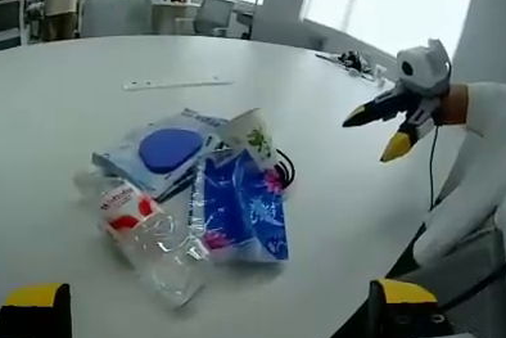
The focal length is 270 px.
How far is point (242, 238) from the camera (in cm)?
24.8
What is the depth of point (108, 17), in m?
1.413
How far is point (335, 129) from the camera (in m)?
0.610
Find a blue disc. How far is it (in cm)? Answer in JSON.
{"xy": [165, 149], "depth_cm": 37.6}
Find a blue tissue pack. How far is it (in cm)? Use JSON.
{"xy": [235, 208], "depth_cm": 27.7}
